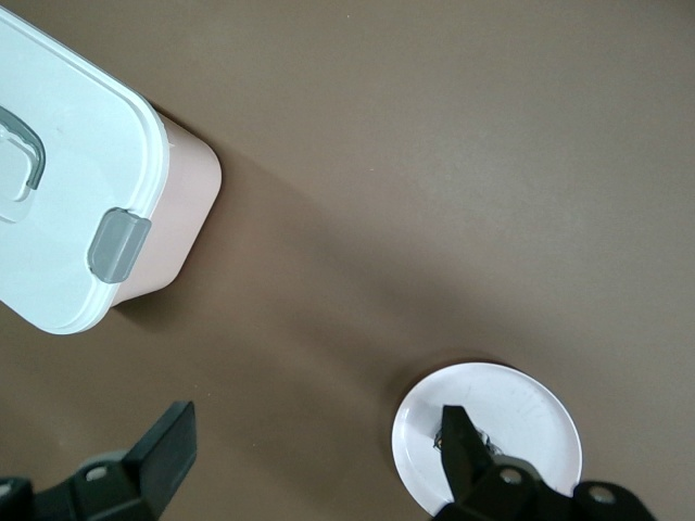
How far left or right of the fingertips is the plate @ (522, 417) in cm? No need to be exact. 19cm to the right
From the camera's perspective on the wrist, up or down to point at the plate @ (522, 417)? down
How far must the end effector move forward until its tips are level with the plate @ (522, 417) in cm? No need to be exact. 24cm
